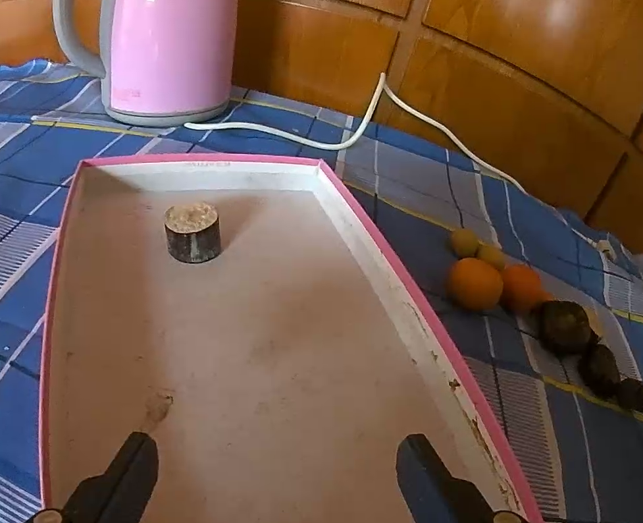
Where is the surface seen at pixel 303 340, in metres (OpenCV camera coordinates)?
(-0.009, 0.040, 0.204)

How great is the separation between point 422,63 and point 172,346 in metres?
0.48

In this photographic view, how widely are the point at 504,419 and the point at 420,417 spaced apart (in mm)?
65

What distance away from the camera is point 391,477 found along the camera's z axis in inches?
6.18

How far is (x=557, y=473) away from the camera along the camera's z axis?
18.4 centimetres

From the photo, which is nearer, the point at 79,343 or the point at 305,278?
the point at 79,343

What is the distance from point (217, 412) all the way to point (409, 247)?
0.20 m

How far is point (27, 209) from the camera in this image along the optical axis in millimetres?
235

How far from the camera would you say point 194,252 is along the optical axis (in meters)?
0.22

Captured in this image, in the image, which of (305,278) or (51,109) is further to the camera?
(51,109)

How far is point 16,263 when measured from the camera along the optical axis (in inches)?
7.57

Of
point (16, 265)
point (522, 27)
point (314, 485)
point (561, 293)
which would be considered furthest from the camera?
point (522, 27)

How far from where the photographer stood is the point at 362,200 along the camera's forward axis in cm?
34.3

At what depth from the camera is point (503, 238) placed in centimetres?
38.8

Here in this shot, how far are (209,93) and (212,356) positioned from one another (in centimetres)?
30.1

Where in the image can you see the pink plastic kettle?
[174, 9]

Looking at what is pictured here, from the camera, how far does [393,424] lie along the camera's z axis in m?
0.18

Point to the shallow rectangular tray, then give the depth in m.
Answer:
(424, 319), 0.208 m

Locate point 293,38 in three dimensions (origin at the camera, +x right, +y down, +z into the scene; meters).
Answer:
(-0.029, -0.300, 0.481)
